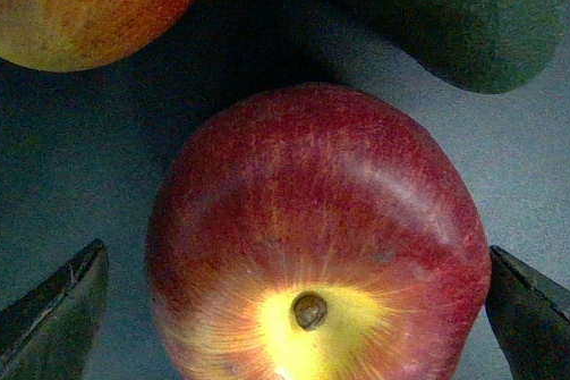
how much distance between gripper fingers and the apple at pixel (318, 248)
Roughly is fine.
about 2 cm
